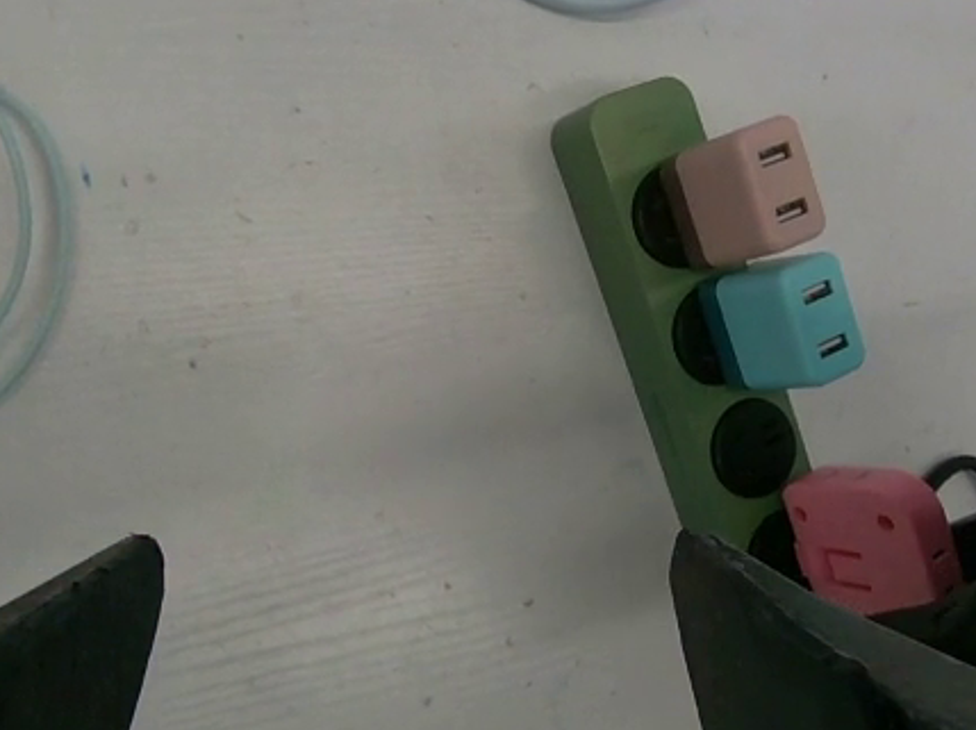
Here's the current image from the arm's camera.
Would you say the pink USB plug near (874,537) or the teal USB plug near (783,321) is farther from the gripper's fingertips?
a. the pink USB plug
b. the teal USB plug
a
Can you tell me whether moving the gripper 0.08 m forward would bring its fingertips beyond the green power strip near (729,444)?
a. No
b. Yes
a
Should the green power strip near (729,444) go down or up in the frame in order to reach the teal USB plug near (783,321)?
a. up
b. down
a
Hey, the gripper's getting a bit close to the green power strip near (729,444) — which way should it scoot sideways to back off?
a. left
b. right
a
